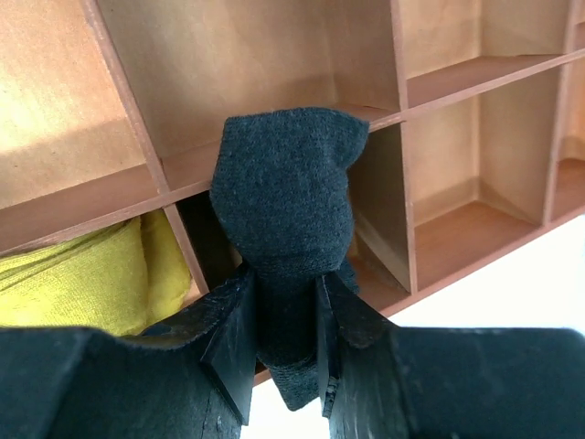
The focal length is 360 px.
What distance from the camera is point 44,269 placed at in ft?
0.316

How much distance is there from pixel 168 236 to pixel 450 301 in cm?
20.3

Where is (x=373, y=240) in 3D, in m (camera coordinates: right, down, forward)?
(0.035, 0.011, 0.172)

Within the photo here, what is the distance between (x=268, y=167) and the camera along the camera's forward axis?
0.104m

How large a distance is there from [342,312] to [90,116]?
109 millimetres

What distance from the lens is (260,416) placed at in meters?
0.223

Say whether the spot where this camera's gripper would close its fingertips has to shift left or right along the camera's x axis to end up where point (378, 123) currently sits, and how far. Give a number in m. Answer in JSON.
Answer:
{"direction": "right", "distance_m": 0.033}

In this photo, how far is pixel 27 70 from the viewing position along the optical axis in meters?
0.114

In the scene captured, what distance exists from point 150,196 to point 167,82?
0.050 m

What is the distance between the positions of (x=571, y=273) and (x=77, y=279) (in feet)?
1.219

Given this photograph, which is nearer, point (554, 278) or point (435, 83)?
point (435, 83)

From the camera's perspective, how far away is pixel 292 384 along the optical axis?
13.1 centimetres

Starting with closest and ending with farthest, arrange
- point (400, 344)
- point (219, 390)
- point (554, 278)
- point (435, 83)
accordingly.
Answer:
point (400, 344), point (219, 390), point (435, 83), point (554, 278)

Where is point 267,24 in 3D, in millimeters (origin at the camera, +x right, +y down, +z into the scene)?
(-13, -74, 137)

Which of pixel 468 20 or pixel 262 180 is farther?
pixel 468 20

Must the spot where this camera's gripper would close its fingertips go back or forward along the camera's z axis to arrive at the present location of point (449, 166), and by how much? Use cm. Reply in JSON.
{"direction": "forward", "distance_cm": 5.3}

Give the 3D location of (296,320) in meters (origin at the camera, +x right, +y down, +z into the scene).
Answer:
(-0.001, 0.034, 0.119)

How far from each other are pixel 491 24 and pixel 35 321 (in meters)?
0.220

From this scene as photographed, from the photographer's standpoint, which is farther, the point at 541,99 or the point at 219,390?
the point at 541,99

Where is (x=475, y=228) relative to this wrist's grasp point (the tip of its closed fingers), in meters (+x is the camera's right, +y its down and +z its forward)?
(0.101, -0.013, 0.046)

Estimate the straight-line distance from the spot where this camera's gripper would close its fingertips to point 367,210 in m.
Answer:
0.046

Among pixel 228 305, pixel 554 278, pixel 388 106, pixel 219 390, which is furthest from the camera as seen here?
pixel 554 278

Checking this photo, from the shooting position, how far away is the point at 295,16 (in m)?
0.140

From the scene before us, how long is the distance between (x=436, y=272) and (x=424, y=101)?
8.1 centimetres

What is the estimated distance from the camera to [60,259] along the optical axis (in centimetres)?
9.8

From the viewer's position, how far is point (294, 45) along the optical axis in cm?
14.4

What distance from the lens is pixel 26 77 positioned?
11.5 cm
